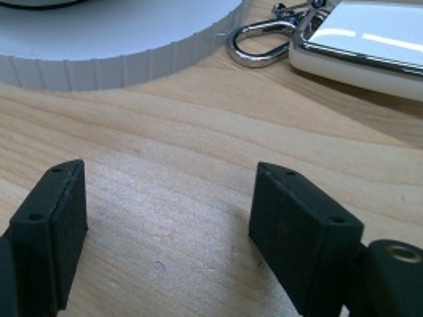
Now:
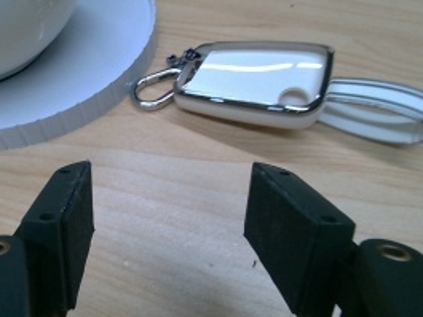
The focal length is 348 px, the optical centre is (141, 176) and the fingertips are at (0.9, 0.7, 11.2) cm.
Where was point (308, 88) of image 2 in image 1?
out of view
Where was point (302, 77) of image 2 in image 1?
out of view
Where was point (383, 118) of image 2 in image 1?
out of view
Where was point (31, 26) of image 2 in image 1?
out of view
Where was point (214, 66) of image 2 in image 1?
[346, 19]
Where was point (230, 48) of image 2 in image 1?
[369, 0]
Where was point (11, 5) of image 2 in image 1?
out of view
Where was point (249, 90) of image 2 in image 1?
[398, 51]
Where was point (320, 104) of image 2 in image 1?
out of view
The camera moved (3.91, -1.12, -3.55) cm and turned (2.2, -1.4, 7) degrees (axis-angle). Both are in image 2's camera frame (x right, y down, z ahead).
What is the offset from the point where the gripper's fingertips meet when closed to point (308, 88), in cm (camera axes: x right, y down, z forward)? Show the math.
In image 1: out of view, so can't triangulate
Depth by eye ≈ 14.7 cm
Right of the camera = (x - centre x) · depth / focal length = (308 - 141) · 14.7 / 348 = 7.1 cm
Down from the camera = (y - centre y) · depth / focal length = (88 - 176) · 14.7 / 348 = -3.7 cm
From the fingertips = (right, down, depth) - fingertips = (7.1, -3.7, 14.7) - (0.9, 0.7, 11.2) = (6.2, -4.4, 3.5) cm
If I closed now, would that point be between the fingertips? no
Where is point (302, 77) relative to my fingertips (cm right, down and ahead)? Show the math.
In image 1: out of view, so can't triangulate
Depth by eye ≈ 14.9 cm
Right of the camera = (x - centre x) · depth / focal length = (302 - 141) · 14.9 / 348 = 6.9 cm
Down from the camera = (y - centre y) · depth / focal length = (77 - 176) · 14.9 / 348 = -4.2 cm
From the fingertips = (right, down, depth) - fingertips = (6.9, -4.2, 14.9) - (0.9, 0.7, 11.2) = (6.0, -4.9, 3.7) cm
If I closed now, would that point be between the fingertips? no
